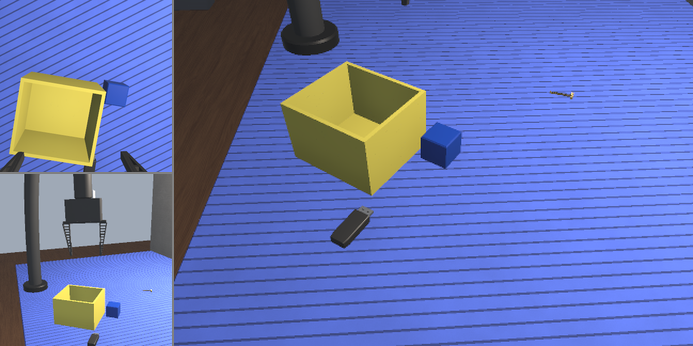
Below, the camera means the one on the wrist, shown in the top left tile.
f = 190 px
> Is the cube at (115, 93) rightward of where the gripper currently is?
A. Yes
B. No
A
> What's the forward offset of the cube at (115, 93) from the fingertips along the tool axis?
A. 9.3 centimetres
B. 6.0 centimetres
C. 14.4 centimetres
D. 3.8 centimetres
C
